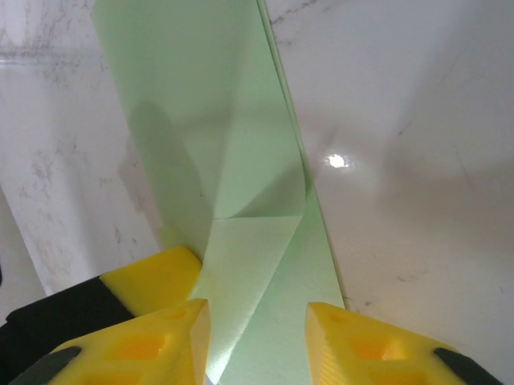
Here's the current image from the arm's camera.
- Shift needed to aim at the thin pale green paper sheet seen at (206, 103), excluding any forward motion?
- left by 19 mm / up by 54 mm
- How far forward of the tool tip is the thin pale green paper sheet seen at (206, 103), along the tool axis?
- 46 mm
